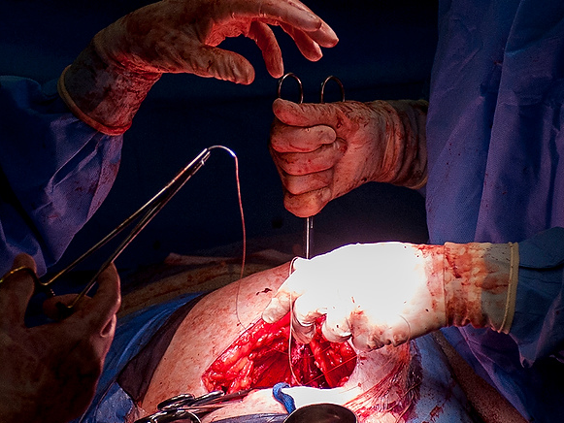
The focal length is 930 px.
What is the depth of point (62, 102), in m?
0.90
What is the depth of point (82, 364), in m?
0.68
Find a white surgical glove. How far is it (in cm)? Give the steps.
Position in the image: (182, 49)
Opposite edges: (59, 89), (309, 9)
Apparent size = sqrt((309 - 59)**2 + (89 - 9)**2) = 262 px
Actual size ~ 24.2 cm
Distance = focal length * actual size / apparent size = 930 * 24.2 / 262 = 85.9 cm
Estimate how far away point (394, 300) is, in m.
0.74
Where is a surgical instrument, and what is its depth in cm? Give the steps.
Position in the image: (132, 218)
Opposite edges: (44, 294), (228, 147)
Apparent size = sqrt((228 - 44)**2 + (294 - 147)**2) = 236 px
Actual size ~ 18.8 cm
Distance = focal length * actual size / apparent size = 930 * 18.8 / 236 = 74.1 cm
